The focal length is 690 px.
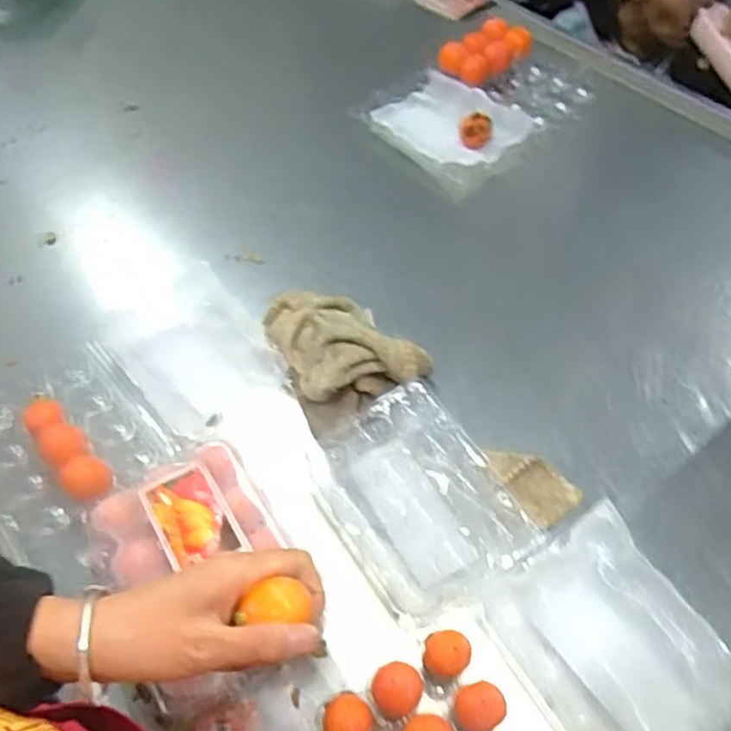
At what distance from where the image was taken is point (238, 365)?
2.501 ft

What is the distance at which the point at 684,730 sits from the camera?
519 mm

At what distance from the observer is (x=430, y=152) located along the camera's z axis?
99.6cm

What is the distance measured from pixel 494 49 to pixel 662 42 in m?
0.421

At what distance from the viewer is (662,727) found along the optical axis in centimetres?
52.6

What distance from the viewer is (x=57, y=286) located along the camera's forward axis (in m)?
0.858

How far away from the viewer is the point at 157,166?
1003 mm

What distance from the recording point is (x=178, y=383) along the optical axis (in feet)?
2.466

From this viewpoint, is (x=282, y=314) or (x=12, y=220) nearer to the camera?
(x=282, y=314)

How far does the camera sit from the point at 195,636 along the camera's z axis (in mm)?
359

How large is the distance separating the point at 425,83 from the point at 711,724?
0.898 m

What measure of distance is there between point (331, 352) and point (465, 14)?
0.827 meters

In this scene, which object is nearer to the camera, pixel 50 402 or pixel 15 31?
pixel 50 402

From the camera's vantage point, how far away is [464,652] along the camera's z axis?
52.7 centimetres

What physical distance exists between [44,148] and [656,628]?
0.985 m

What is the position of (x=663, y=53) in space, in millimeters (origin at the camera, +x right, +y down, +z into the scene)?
(546, -570, 1309)

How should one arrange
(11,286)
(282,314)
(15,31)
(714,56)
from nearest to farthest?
(282,314), (11,286), (714,56), (15,31)

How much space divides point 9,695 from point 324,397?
409mm

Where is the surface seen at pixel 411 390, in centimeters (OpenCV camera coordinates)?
(4.4, 2.5, 67.0)

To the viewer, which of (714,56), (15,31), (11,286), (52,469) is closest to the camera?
(52,469)

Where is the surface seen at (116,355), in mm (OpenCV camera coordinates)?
(-280, -11, 763)

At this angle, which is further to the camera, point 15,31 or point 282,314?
point 15,31

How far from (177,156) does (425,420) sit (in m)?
0.613
